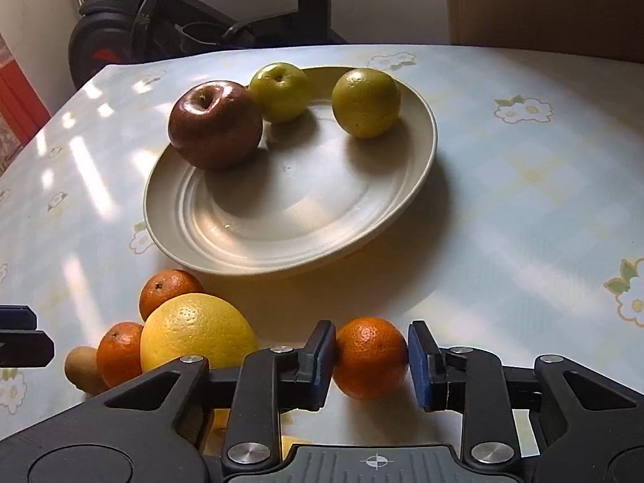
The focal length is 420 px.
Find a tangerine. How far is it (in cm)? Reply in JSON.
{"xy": [372, 358], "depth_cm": 13.3}
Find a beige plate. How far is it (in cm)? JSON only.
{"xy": [258, 230], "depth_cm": 24.7}
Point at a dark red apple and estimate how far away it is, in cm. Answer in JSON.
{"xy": [215, 123], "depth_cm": 24.6}
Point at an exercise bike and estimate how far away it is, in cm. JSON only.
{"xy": [170, 14], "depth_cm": 76.3}
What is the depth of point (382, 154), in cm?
26.8
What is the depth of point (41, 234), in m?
0.292
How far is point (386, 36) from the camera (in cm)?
102.5
